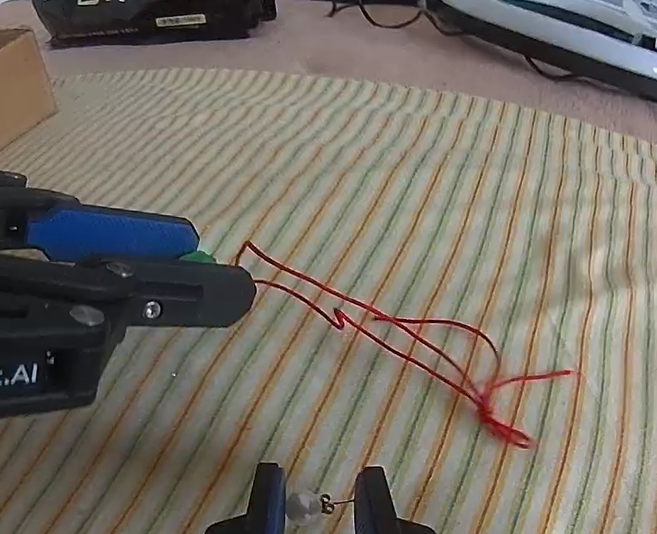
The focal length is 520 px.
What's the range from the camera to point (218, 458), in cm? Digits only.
13.9
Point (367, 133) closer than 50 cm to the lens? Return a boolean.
true
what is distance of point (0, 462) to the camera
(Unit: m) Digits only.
0.135
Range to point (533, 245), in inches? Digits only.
7.8
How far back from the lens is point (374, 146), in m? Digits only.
0.250
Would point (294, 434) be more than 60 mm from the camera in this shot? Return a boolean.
true
